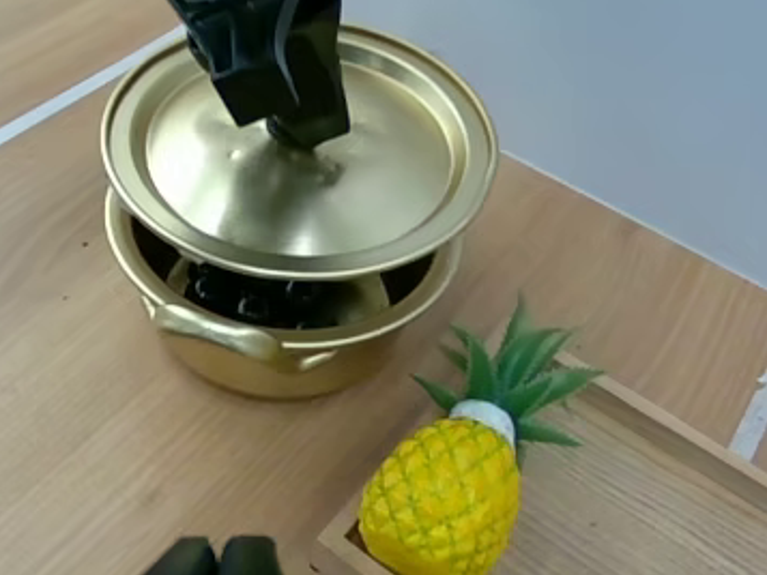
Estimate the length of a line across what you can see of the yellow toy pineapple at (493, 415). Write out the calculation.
True span ≈ 12.1 cm
Endpoints: (389, 568), (553, 329)
Span in the image = √((553 - 389)² + (568 - 329)²) = 290 px
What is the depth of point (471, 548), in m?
0.304
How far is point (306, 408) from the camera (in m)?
0.406
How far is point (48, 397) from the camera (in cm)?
39.6
